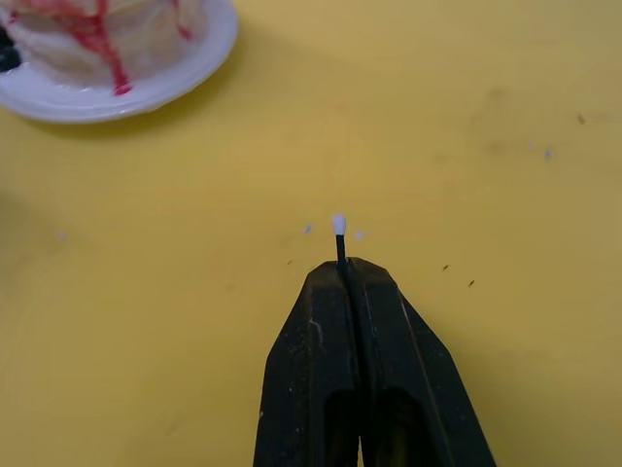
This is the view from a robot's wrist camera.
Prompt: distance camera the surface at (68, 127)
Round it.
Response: 7 in or so.

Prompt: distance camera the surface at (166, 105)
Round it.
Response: 7 in or so.

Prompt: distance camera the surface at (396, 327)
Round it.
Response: 3 in or so.

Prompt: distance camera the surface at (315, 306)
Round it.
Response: 3 in or so.

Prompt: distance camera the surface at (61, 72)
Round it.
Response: 6 in or so.

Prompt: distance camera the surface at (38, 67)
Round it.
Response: 6 in or so.

